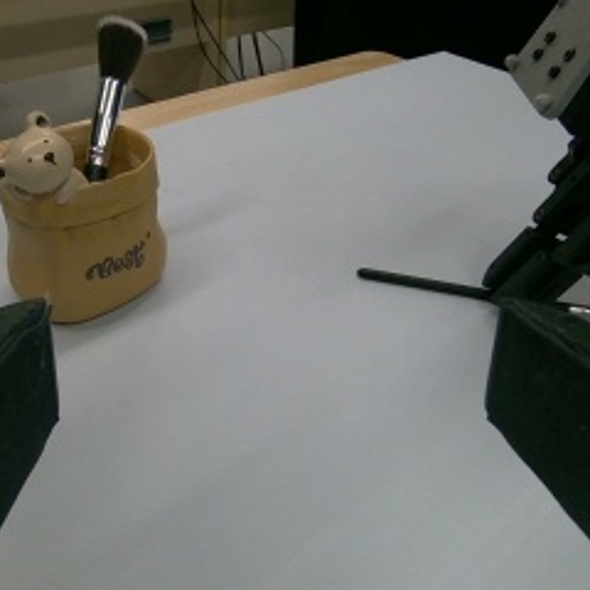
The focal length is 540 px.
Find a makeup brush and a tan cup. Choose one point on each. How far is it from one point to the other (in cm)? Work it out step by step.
Makeup brush: pixel (119, 33), depth: about 27.1 cm
Tan cup: pixel (87, 242), depth: about 25.1 cm
Offset across the image: about 10.9 cm
Depth offset = 27.1 - 25.1 = 2.0 cm
Total distance = sqrt(offset across the image^2 + depth offset^2) = sqrt(10.9^2 + 2.0^2) = 11.1 cm
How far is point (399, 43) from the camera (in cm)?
135.2
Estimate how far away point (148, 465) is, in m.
0.219
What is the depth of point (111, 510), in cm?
20.4
